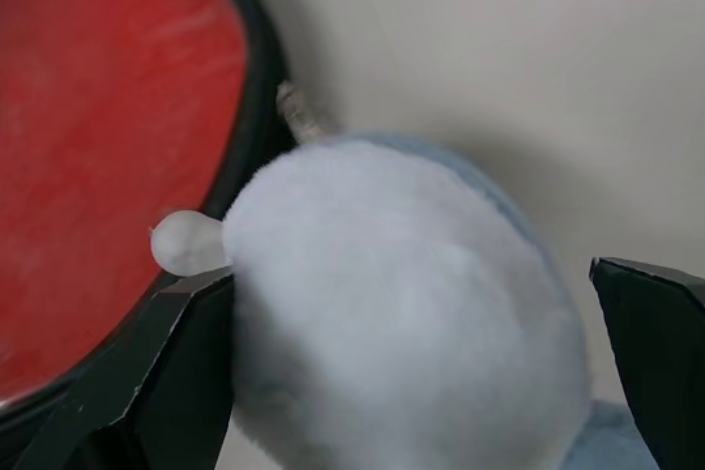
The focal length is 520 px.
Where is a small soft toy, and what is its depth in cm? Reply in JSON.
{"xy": [411, 377], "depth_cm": 7.9}
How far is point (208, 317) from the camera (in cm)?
8.0
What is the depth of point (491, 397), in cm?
7.7
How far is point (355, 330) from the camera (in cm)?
8.2
